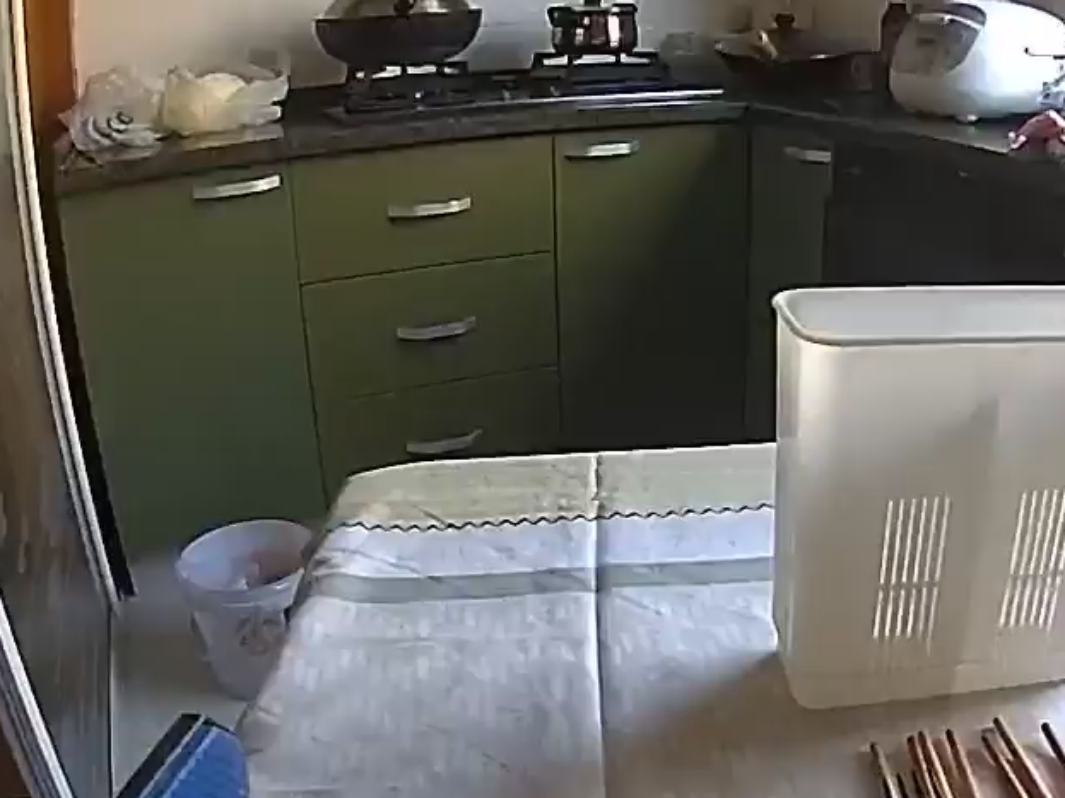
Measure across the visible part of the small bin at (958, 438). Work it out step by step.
Real size ~ 16.4 cm
Edges: (970, 287), (970, 689)
Apparent size = 689 - 287 = 402 px
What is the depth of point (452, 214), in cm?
177.9
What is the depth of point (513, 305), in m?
1.897
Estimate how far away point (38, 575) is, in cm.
108.9
